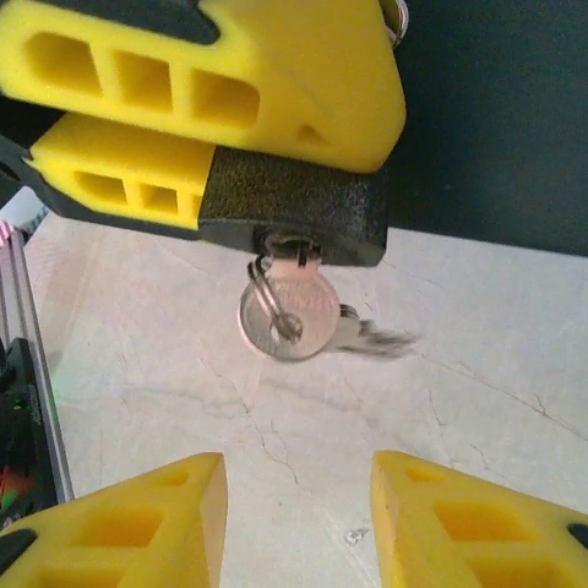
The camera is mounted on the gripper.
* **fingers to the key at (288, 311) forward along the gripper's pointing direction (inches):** 0.3
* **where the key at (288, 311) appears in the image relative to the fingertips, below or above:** above
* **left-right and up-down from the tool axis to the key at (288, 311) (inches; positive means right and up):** -0.1, 1.3
